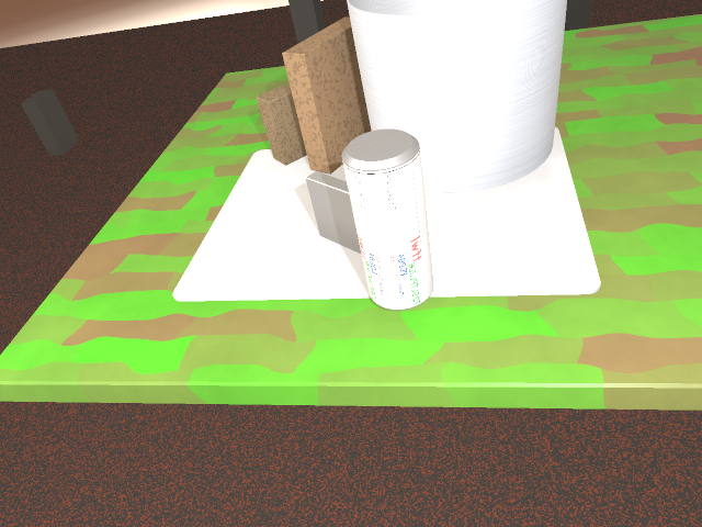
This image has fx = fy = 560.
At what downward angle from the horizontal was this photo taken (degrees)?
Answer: 38
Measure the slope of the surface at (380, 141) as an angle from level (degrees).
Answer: 0
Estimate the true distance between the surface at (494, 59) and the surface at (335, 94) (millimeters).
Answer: 188
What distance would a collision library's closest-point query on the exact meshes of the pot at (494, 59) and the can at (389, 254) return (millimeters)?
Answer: 118
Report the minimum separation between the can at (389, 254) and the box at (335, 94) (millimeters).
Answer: 192
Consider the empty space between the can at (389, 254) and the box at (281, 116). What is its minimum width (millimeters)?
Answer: 247
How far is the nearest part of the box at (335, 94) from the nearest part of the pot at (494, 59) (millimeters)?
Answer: 9
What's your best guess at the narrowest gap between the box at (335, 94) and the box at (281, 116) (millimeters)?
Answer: 25
